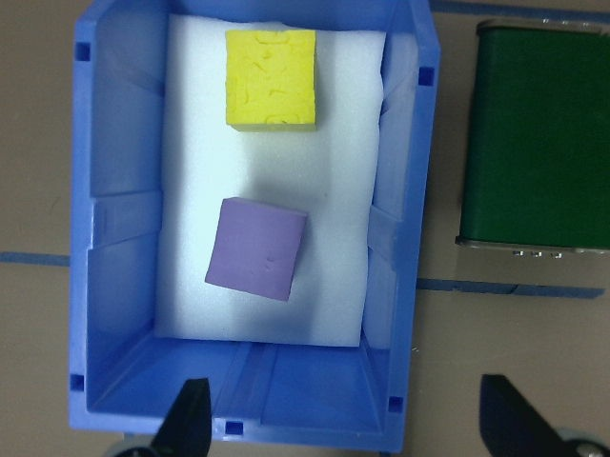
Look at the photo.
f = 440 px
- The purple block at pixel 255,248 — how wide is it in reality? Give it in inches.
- I'd estimate 2.2 in.
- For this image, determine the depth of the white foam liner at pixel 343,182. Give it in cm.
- The camera is 35.2 cm from the white foam liner at pixel 343,182.
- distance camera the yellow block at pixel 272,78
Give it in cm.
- The yellow block at pixel 272,78 sits about 28.8 cm away.
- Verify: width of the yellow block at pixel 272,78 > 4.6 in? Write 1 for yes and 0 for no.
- 0
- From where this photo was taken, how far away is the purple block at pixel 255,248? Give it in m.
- About 0.298 m.
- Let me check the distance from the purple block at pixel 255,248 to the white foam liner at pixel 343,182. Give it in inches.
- Straight line: 3.8 in.
